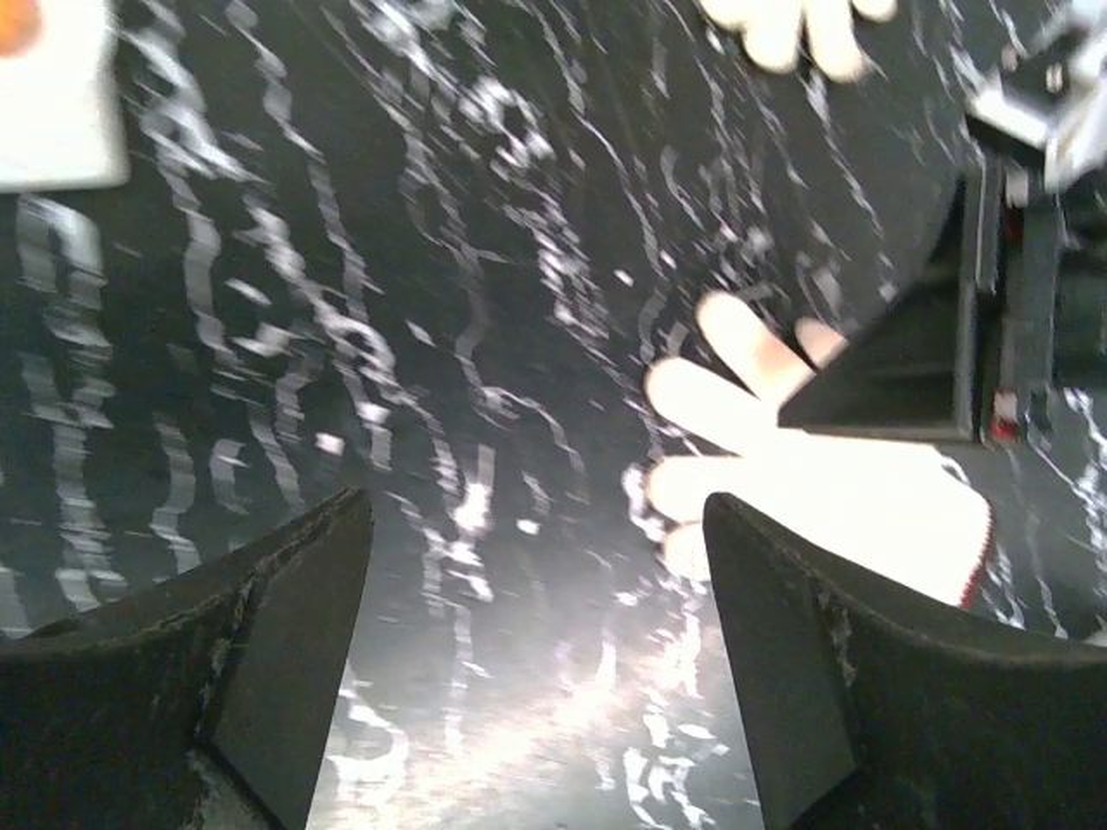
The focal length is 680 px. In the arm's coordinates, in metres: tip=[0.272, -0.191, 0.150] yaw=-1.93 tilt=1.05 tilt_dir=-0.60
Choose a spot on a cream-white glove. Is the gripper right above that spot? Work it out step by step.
Cream-white glove: at (883, 505)
Going straight down, the gripper lands at: (411, 508)
Error right in the picture: about 0.241 m
Error up in the picture: about 0.002 m
Picture right, in the arm's axes = (cos(yaw), sin(yaw)) = (cos(-1.93), sin(-1.93)) = (-0.352, -0.936)
Picture up, in the arm's axes = (-sin(yaw), cos(yaw)) = (0.936, -0.352)
Move = error right * picture right + error up * picture up = 0.241 * (-0.352, -0.936) + 0.002 * (0.936, -0.352) = (-0.083, -0.226) m
Target = tip + move = (0.272, -0.191) + (-0.083, -0.226) = (0.189, -0.417) m
Length of the move = sqrt((-0.083)^2 + (-0.226)^2) = 0.241 m
Lined up (within 0.02 m)? 0.241 >= 0.02, so no
